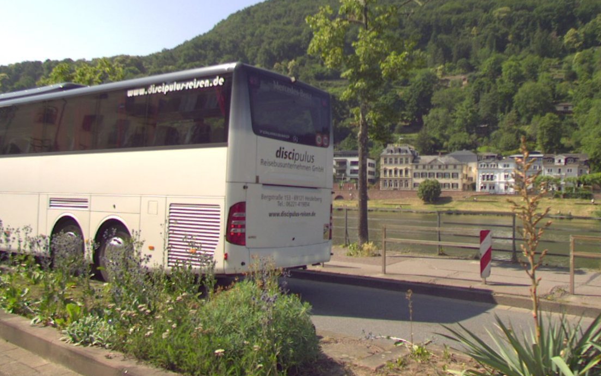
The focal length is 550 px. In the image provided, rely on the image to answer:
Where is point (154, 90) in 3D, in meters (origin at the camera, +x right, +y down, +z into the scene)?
(-2.29, -1.49, 8.61)

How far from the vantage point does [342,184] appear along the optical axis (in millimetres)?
9154

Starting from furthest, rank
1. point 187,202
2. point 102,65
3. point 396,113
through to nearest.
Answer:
point 102,65 → point 396,113 → point 187,202

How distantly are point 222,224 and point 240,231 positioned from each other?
363 millimetres

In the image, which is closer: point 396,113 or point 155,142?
point 155,142

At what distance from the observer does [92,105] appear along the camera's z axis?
9.64m

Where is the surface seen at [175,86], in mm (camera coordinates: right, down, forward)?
(-1937, -1530, 8448)

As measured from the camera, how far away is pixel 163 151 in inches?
327

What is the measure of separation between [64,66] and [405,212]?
14.0 m

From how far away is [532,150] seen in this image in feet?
10.1

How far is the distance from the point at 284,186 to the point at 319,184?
853mm

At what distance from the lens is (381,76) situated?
1150cm

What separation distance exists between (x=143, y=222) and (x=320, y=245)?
275 cm

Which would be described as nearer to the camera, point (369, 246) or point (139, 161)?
point (139, 161)

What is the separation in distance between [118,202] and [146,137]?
1.12 metres

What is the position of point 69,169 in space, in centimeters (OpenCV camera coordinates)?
(-410, -32, 981)

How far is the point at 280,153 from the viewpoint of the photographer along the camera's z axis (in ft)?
25.6

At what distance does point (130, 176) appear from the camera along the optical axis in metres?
8.78

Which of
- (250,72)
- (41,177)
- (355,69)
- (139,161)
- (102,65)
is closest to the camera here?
(250,72)

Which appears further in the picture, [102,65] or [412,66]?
[102,65]

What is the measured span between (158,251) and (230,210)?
4.63ft

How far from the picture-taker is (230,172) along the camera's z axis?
748 cm

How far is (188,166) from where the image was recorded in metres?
7.99
